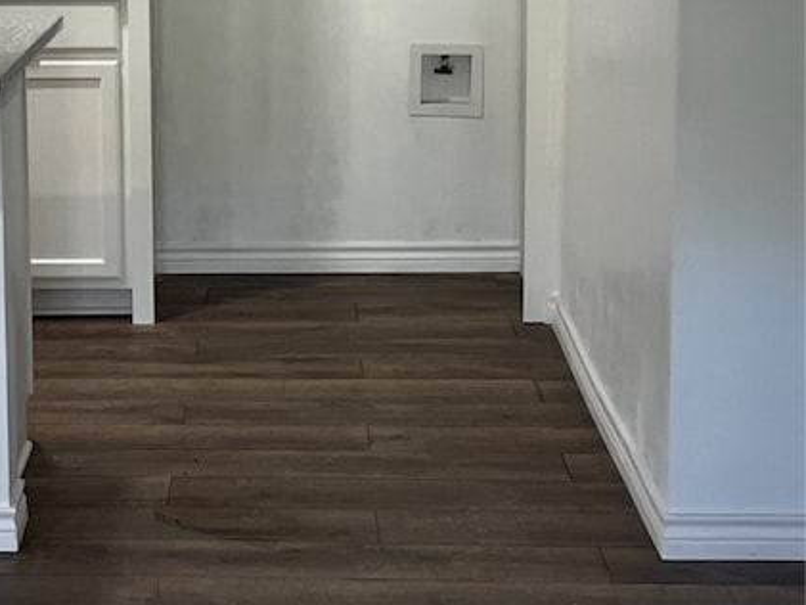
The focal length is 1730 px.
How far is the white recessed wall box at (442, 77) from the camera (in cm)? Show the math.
Endpoints: (410, 81), (483, 81)
True size ≈ 20.2 cm
Size in the image = 483 - 410 = 73 px
Distance = focal length * true size / size in the image = 1730 * 20.2 / 73 = 478.7 cm
